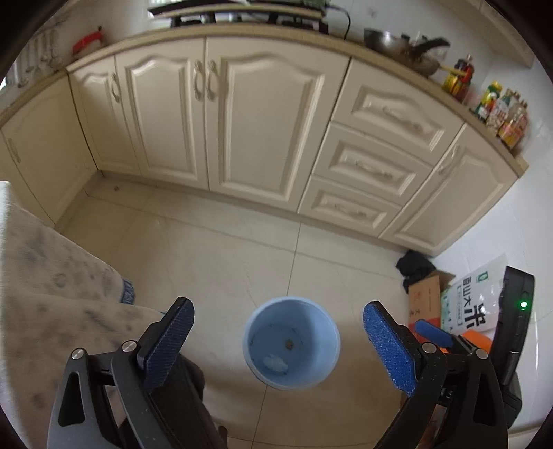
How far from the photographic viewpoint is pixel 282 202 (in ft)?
2.811

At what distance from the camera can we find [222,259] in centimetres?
84.2

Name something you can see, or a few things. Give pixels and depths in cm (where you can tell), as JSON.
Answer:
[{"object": "printed bag", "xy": [474, 307]}, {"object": "crumpled white plastic bag", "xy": [275, 363]}, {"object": "light blue bin", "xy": [325, 363]}, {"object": "dark cloth", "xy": [415, 268], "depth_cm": 90.2}]

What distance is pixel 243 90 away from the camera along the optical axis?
489 millimetres

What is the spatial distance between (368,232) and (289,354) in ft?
1.931

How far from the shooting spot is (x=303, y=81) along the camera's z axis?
1.439 feet

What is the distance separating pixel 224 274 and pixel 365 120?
71.3 centimetres

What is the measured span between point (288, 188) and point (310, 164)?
14.1 centimetres

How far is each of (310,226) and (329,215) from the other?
0.512 ft

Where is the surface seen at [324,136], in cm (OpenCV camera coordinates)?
(13.6, -30.9, 57.2)

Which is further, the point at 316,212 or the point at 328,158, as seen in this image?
the point at 316,212

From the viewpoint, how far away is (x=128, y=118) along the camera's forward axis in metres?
0.604

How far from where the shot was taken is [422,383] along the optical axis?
48mm

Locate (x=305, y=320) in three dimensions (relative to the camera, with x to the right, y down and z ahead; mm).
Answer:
(78, 221, 584)

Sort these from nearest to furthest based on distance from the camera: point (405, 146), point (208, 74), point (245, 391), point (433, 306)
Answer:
point (208, 74) < point (405, 146) < point (245, 391) < point (433, 306)

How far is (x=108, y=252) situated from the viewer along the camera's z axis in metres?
0.749

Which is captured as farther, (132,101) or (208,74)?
(132,101)

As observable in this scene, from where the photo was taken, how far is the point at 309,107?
1.649ft
